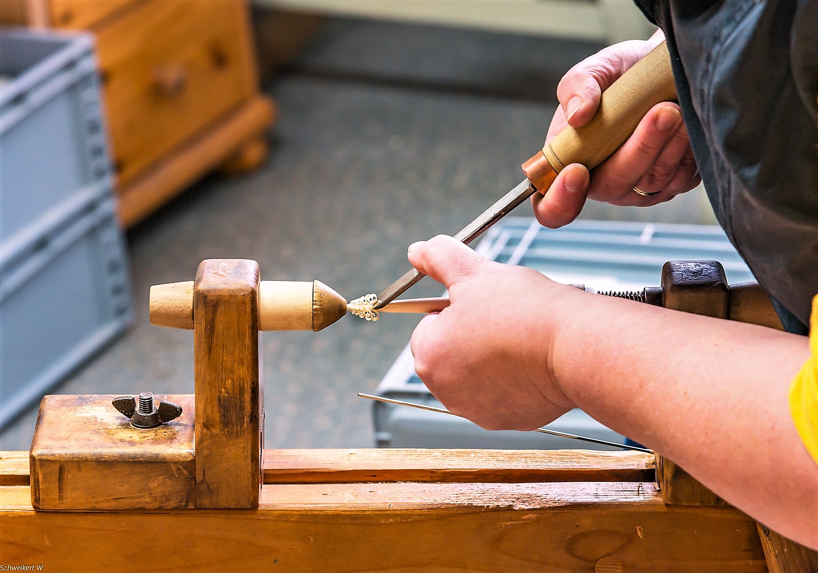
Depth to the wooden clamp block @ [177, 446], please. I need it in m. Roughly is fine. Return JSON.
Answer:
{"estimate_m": 1.00}
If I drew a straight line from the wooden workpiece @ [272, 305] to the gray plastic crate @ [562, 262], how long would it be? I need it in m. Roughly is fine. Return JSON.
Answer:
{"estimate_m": 0.62}
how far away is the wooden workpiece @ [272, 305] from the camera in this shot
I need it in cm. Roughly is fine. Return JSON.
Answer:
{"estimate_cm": 98}
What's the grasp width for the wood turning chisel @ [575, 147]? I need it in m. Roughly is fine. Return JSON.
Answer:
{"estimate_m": 0.03}
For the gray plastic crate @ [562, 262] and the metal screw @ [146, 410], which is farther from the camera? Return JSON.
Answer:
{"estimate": "gray plastic crate"}
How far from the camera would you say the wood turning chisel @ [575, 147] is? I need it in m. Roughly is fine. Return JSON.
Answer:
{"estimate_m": 0.98}
